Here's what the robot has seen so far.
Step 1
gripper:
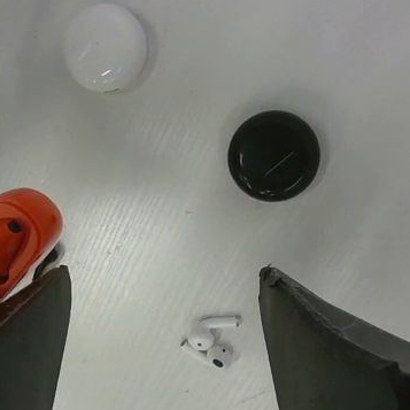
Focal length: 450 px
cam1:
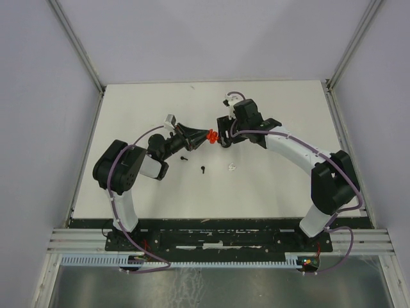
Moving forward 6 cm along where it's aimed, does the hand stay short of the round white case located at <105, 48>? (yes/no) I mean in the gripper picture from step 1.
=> yes
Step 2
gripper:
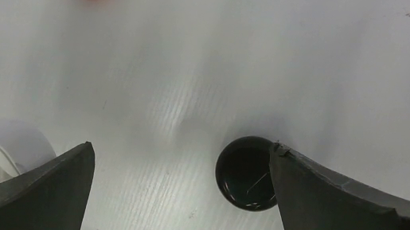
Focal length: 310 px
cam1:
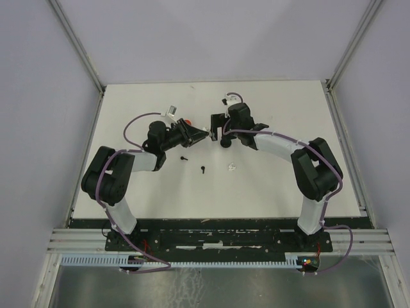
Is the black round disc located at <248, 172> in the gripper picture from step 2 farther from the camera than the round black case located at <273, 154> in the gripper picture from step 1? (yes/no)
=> no
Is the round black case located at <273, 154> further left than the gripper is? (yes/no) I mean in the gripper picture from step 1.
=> no
